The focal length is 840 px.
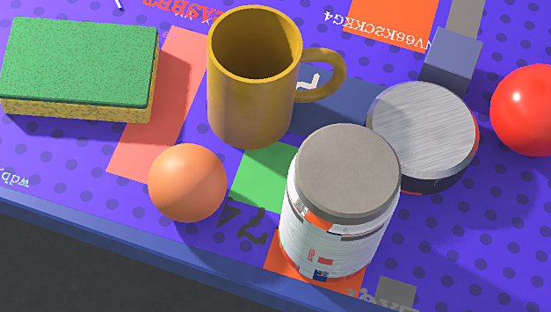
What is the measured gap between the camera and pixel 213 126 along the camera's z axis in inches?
25.58

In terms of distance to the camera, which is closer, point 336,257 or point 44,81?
point 336,257

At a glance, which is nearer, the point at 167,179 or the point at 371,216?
the point at 371,216

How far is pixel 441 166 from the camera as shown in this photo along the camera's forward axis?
61.3 cm

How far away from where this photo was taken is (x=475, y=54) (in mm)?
660

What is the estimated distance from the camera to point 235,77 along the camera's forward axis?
56.9 cm

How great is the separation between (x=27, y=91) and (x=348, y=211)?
10.72 inches

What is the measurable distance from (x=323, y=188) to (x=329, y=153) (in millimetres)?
25

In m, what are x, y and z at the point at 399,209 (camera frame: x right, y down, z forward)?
(0.093, 0.040, 0.634)

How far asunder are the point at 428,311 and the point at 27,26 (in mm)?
373

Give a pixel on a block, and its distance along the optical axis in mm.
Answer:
[451,61], 655 mm

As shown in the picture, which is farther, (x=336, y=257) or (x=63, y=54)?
(x=63, y=54)

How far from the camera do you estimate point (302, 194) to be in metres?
0.514

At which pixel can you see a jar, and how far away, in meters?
(338, 201), 0.509 meters

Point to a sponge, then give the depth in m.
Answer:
(79, 70), 0.640 m

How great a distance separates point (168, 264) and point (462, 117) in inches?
9.62

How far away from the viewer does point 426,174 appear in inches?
24.06

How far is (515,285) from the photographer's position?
611 mm

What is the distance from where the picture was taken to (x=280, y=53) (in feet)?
2.073

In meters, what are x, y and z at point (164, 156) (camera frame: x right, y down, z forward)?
(-0.077, 0.001, 0.585)
